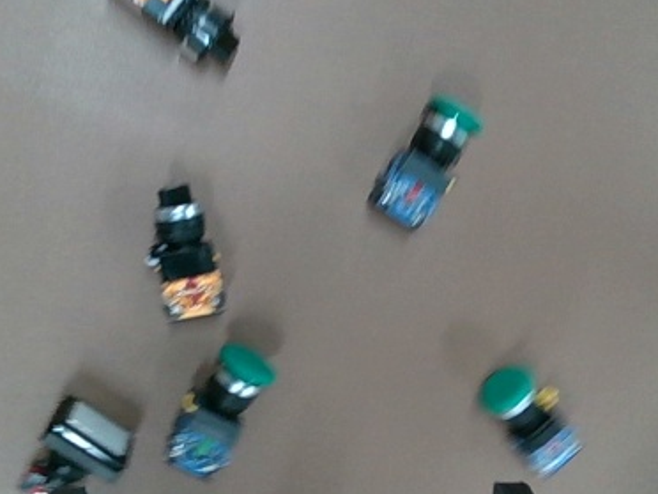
The spot at (634, 227) vs the spot at (158, 50): is the first one nearer the camera? Reply YES or NO. Answer: NO.
Please compare the spot at (50, 71) and the spot at (278, 388) and say which is nearer to the camera. Answer: The spot at (50, 71).
Let me know whether the spot at (432, 124) is farther from the camera than 20 cm. Reply YES or NO. Answer: YES.
Depth of the spot at (483, 308) from the viewer? Answer: Around 47.0 cm.
Estimate how far from the lens the spot at (138, 431) is. Answer: Around 43.0 cm.
What's the length of the vector from the spot at (158, 50) to the spot at (278, 388)? Answer: Around 22.1 cm.
From the spot at (138, 431), how far is the spot at (432, 124)? Answer: Around 26.3 cm.
